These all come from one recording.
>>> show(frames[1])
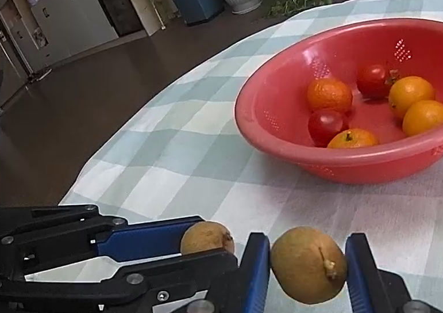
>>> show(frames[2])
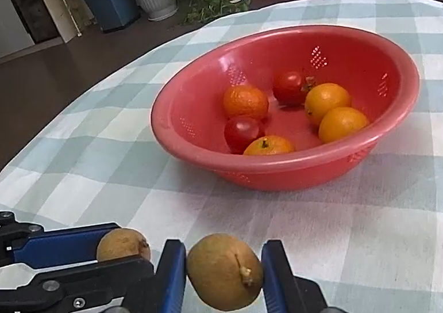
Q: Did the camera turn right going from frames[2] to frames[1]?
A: No.
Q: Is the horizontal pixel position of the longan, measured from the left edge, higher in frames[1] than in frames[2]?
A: Yes.
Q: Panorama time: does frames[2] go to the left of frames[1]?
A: No.
